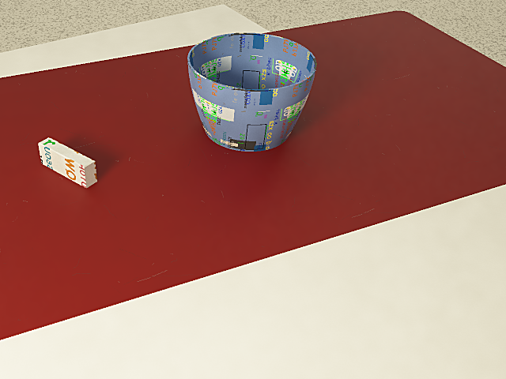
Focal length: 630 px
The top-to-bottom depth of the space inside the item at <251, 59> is 6 centimetres.
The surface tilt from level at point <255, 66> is 77°.
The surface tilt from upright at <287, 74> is 13°.
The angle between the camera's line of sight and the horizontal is 37°.
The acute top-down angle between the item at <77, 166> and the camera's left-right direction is 35°.
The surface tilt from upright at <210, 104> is 11°.
